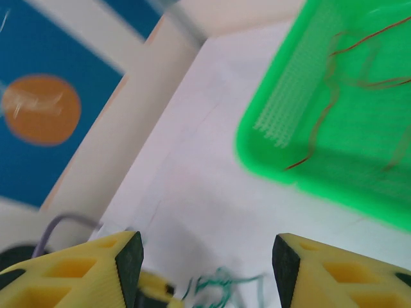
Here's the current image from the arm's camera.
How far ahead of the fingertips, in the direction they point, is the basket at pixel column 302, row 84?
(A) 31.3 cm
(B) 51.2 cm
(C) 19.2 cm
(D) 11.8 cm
(A)
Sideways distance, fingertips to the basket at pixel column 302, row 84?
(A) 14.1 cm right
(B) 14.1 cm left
(A)
